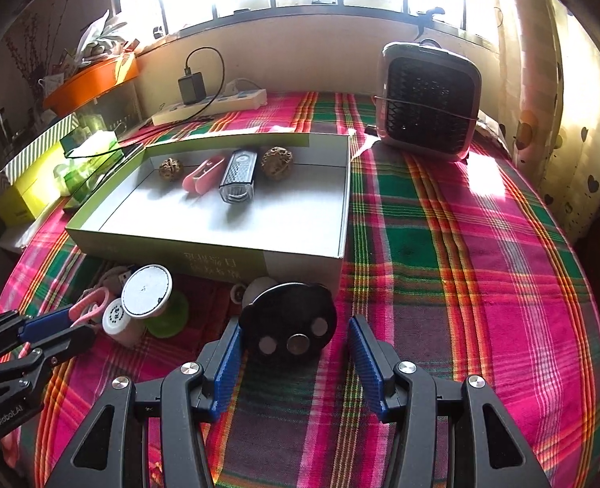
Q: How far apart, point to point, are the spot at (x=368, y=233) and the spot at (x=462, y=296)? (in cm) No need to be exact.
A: About 8 cm.
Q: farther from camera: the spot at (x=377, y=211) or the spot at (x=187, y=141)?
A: The spot at (x=187, y=141).
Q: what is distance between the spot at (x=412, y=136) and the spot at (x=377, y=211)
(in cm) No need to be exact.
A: About 12 cm.
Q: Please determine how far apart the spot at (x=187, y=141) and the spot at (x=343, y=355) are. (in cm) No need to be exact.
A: About 25 cm.
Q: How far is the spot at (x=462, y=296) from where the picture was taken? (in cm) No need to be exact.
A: About 13 cm.
